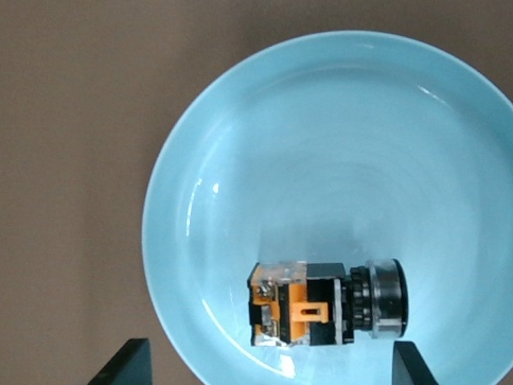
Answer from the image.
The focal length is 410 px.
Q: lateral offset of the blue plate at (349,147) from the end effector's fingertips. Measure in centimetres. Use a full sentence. Lining my fingers up with the blue plate at (349,147) takes a sideways move of 3.5 centimeters right.
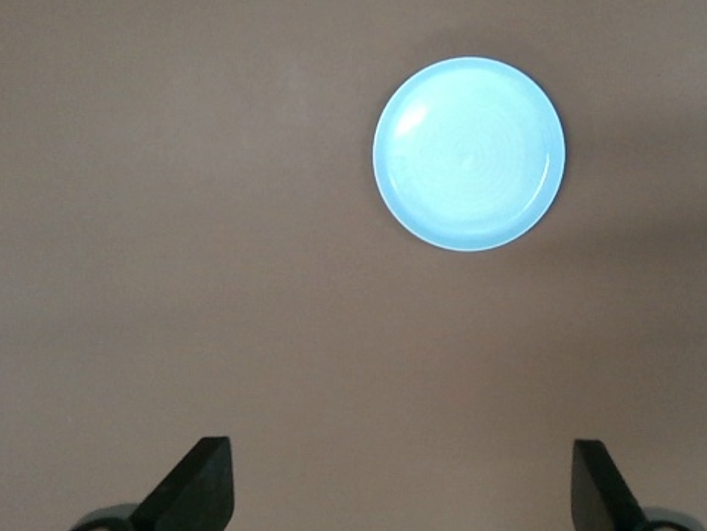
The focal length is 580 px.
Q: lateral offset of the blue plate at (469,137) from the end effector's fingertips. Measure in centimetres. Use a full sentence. Lining my fingers up with the blue plate at (469,137) takes a sideways move of 3.9 centimeters right.
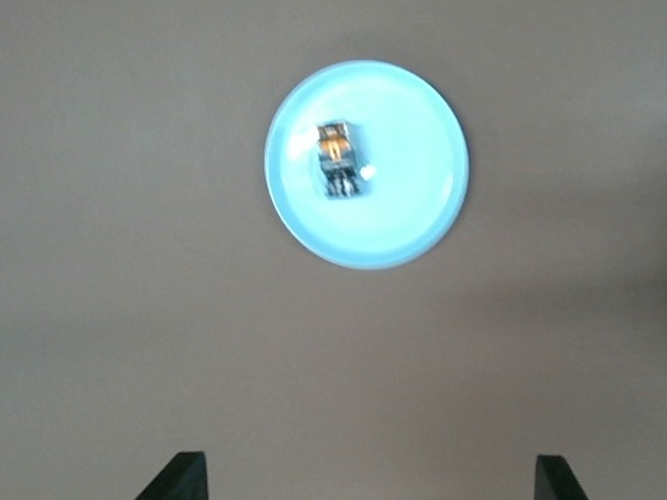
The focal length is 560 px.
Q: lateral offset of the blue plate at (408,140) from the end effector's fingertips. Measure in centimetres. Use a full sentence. Lining my fingers up with the blue plate at (408,140) takes a sideways move of 1.3 centimeters right.
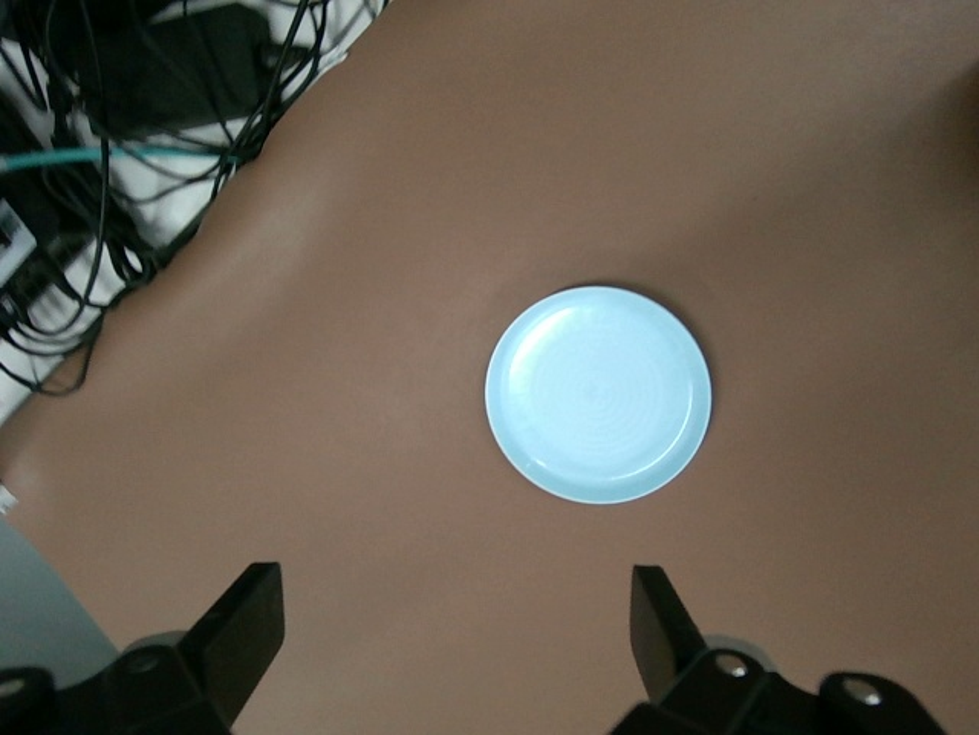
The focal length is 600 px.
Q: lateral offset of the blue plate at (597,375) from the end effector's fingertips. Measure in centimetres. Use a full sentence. Lining my fingers up with the blue plate at (597,375) takes a sideways move of 9.6 centimeters right.
